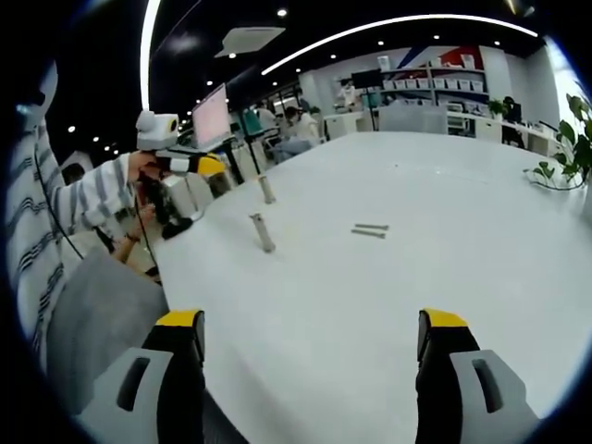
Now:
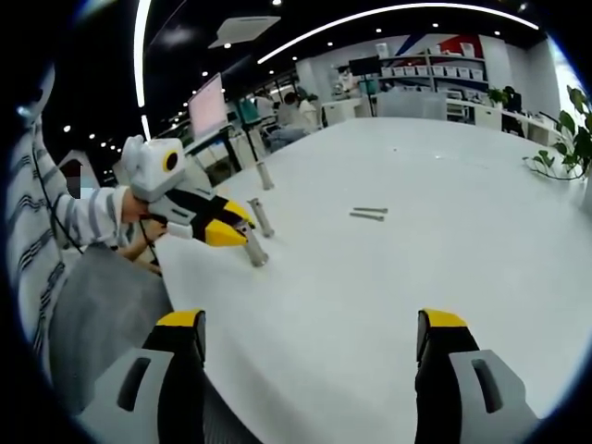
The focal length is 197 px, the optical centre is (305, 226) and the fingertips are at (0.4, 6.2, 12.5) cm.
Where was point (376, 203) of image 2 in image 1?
[378, 221]
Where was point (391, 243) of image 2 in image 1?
[392, 259]
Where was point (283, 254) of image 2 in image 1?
[284, 268]
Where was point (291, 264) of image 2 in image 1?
[292, 278]
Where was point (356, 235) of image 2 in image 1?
[356, 250]
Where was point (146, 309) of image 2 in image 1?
[145, 315]
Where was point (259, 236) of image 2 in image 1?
[260, 251]
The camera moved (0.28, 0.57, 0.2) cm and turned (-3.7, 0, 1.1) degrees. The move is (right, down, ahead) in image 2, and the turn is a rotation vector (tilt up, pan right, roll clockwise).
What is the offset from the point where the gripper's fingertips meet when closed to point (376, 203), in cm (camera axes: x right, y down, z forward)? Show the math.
In image 1: (378, 221)
Lens distortion: small
Without the rotation = (378, 221) rotated by (3.7, 0, -1.1) degrees = (378, 207)
Disparity in y = 207 − 203 = 4 px, too small to triangulate
Depth by eye ≈ 29.4 cm
Right of the camera ≈ 11.2 cm
Down from the camera ≈ -3.6 cm
From the fingertips = (right, down, depth) − fingertips = (11.2, -3.6, 29.4) − (0.4, 6.2, 12.5) = (10.8, -9.8, 16.9) cm
Between the fingers? no
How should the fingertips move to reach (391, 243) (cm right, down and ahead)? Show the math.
In image 1: (392, 259)
Lens distortion: small
Without the rotation = (392, 259) rotated by (3.7, 0, -1.1) degrees = (392, 244)
Disparity in x = 392 − 391 = 1 px, too small to triangulate
Depth by eye ≈ 22.2 cm
Right of the camera ≈ 10.5 cm
Down from the camera ≈ 2.1 cm
From the fingertips = (right, down, depth) − fingertips = (10.5, 2.1, 22.2) − (0.4, 6.2, 12.5) = (10.1, -4.1, 9.7) cm
Between the fingers? no
